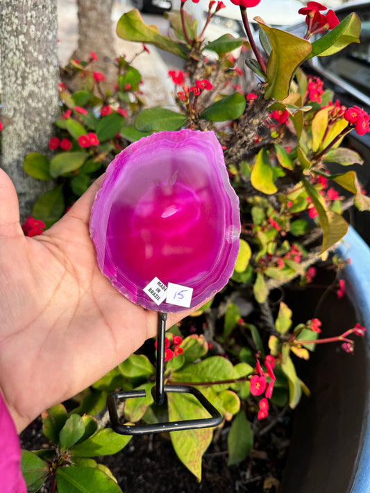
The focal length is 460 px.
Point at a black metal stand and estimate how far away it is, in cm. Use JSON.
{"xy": [160, 398], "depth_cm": 29.0}
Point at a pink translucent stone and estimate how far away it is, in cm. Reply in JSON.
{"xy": [166, 217], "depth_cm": 29.8}
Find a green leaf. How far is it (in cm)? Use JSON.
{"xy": [191, 437], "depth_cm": 31.4}
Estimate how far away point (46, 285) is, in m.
0.289
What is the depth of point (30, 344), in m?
0.266
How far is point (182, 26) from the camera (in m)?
0.354
